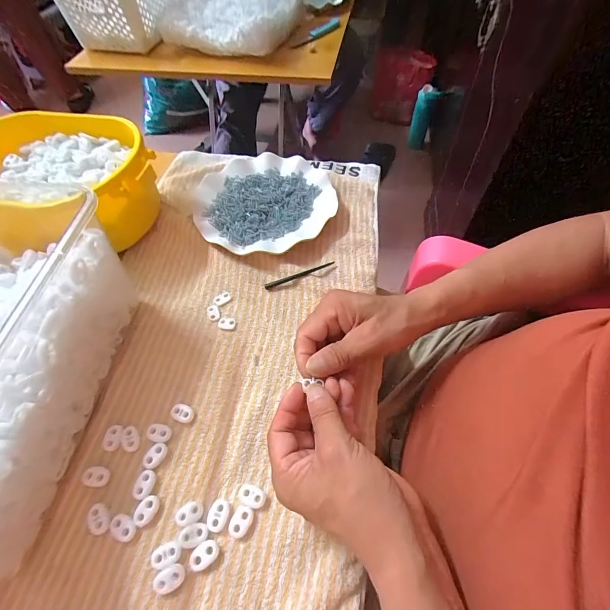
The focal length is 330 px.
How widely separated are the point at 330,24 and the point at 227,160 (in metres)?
0.601

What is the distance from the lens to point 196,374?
1.107ft

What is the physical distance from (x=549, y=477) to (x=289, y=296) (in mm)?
270

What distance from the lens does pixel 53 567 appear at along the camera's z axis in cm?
25.6

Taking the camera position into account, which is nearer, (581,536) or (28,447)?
(581,536)

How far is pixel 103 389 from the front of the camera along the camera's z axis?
0.336 metres

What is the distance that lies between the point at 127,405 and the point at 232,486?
0.131 m

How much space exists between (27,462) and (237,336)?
192 millimetres

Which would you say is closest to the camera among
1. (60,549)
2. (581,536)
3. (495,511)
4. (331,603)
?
(581,536)

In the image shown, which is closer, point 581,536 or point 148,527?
point 581,536

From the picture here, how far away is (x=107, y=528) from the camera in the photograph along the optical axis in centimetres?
26.8

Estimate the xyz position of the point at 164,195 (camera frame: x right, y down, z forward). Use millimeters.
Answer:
(-198, -155, 472)

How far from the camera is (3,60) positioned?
1551 mm

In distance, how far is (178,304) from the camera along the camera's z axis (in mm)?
382

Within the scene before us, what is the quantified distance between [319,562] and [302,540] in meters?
0.019

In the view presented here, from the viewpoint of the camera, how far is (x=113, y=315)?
1.071 ft

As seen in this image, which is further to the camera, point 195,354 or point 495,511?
point 195,354

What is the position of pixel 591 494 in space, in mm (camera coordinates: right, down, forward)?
(160, 106, 187)

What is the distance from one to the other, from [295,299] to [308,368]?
0.118 metres

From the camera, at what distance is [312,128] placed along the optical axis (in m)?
1.301

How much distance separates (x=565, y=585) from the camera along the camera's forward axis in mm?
173

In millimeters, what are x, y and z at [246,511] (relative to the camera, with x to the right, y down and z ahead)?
(-47, 166, 268)

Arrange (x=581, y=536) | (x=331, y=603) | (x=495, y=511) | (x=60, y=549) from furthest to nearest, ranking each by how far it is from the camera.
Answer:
(x=60, y=549)
(x=331, y=603)
(x=495, y=511)
(x=581, y=536)
